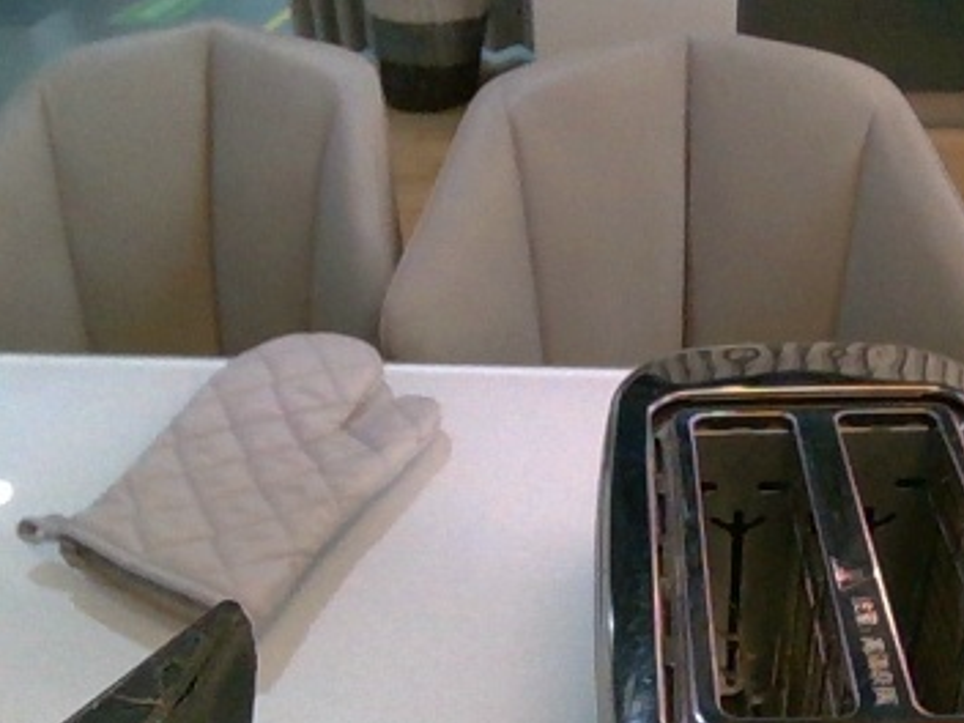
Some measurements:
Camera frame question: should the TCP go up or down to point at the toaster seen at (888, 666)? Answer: Down.
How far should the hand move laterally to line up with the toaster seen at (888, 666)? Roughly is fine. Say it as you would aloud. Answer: Right three inches.
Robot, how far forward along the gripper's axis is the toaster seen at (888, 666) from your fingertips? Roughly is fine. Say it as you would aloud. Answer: Six inches.
